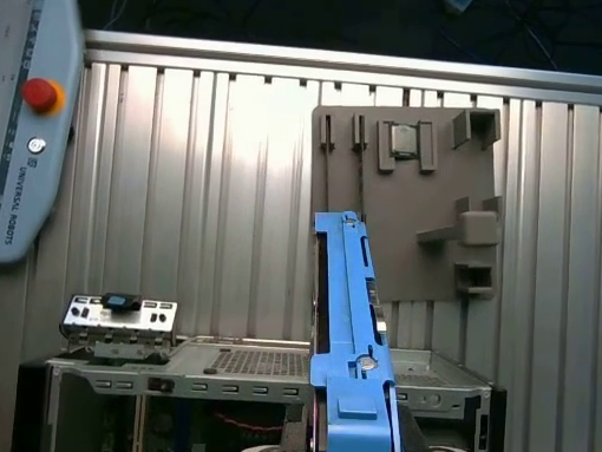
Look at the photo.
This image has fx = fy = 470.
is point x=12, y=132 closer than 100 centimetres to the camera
Yes.
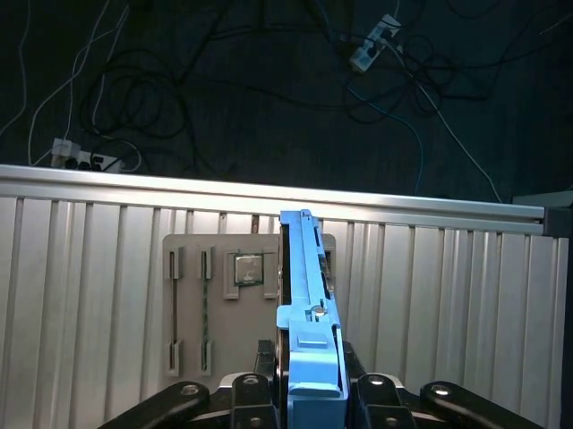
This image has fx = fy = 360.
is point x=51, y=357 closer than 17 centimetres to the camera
No.
